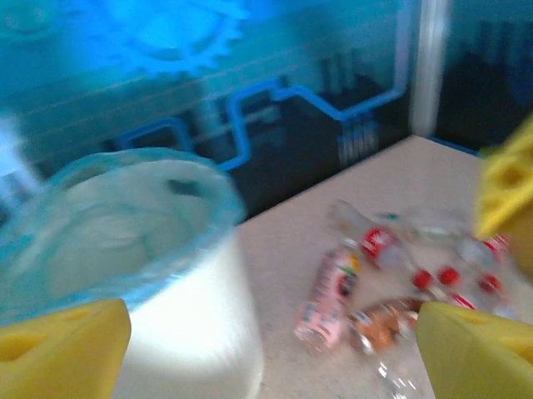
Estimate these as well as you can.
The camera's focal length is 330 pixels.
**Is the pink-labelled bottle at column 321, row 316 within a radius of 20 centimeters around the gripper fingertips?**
no

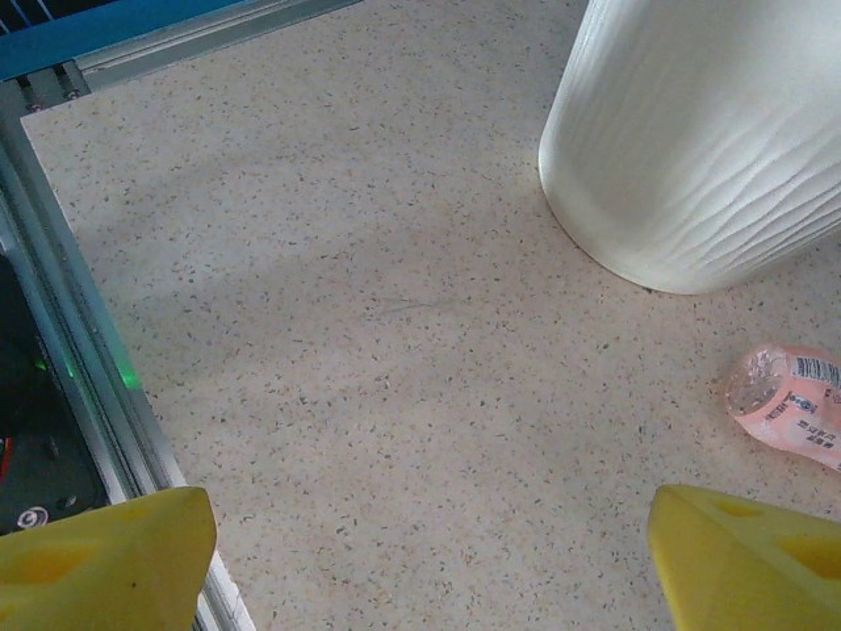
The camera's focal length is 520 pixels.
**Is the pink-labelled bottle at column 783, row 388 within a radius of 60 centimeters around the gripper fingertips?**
yes

